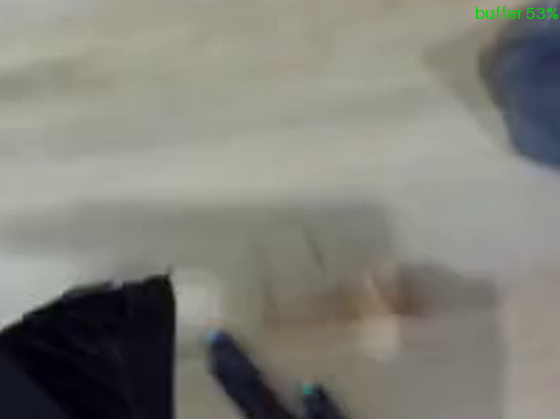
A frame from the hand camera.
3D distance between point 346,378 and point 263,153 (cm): 10.8
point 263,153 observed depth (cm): 41.9
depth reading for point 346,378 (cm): 41.2
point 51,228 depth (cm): 40.4
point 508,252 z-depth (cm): 42.7
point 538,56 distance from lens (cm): 38.7
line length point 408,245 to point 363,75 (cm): 8.1
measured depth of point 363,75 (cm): 42.9
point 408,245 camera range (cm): 42.2
